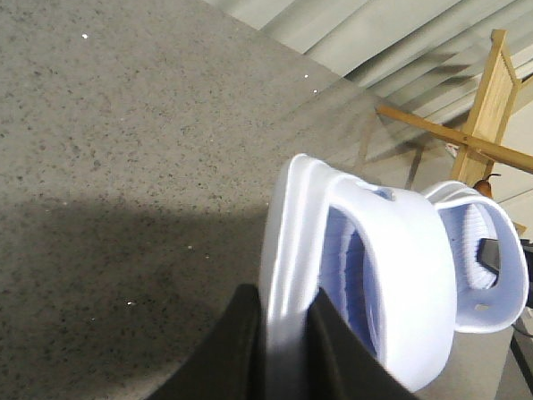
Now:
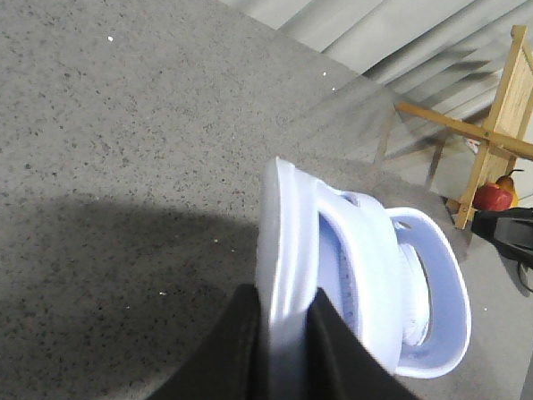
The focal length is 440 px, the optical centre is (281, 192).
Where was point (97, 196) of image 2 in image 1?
[64, 201]
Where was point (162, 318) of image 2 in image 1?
[130, 328]
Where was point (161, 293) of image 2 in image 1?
[129, 303]
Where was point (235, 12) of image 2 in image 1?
[217, 10]
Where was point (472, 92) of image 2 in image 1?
[452, 96]
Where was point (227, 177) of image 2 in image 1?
[204, 181]
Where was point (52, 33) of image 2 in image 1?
[21, 29]
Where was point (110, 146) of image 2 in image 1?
[81, 148]
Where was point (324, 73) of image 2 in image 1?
[305, 75]
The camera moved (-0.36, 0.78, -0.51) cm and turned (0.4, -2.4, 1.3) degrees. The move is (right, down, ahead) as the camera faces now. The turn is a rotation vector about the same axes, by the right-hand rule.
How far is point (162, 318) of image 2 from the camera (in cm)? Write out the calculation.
Same point in image 1: (130, 328)
Lens distortion: small
Corrected for the turn = (130, 328) rotated by (-0.4, 2.4, -1.3) degrees = (153, 333)
Parallax in y = 333 − 318 = 15 px
Pixels from centre = 333 − 192 = 141 px
Depth = (focal length × move down − pixels from centre × move ahead) ÷ parallax = (440 × 0.78 − 141 × (-0.51)) ÷ 15 = (343.2 − (-71.91)) ÷ 15 = 415.11 ÷ 15 = 27.7 cm
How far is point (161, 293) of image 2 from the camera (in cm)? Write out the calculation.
Same point in image 1: (129, 303)
Lens distortion: small
Corrected for the turn = (129, 303) rotated by (-0.4, 2.4, -1.3) degrees = (152, 308)
Parallax in y = 308 − 293 = 15 px
Pixels from centre = 308 − 192 = 116 px
Depth = (focal length × move down − pixels from centre × move ahead) ÷ parallax = (440 × 0.78 − 116 × (-0.51)) ÷ 15 = (343.2 − (-59.16)) ÷ 15 = 402.36 ÷ 15 = 26.8 cm
